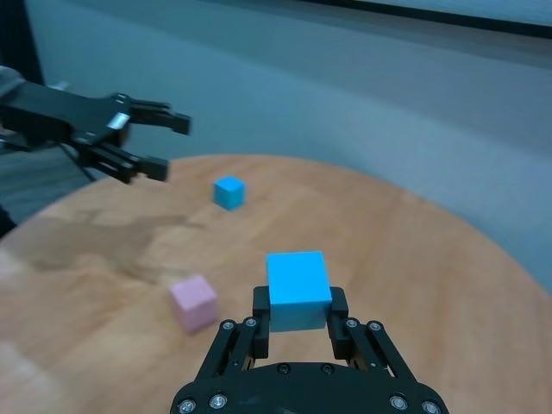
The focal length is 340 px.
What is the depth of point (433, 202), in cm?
52.7
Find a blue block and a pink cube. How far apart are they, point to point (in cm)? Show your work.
Blue block: pixel (299, 292), depth: about 16.1 cm
Pink cube: pixel (196, 299), depth: about 27.8 cm
Gap in the image plane: about 8.4 cm
Depth gap = 27.8 - 16.1 = 11.7 cm
Straight-line distance = sqrt(gap in the image plane^2 + depth gap^2) = sqrt(8.4^2 + 11.7^2) = 14.4 cm
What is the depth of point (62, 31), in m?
1.466
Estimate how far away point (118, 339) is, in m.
0.273
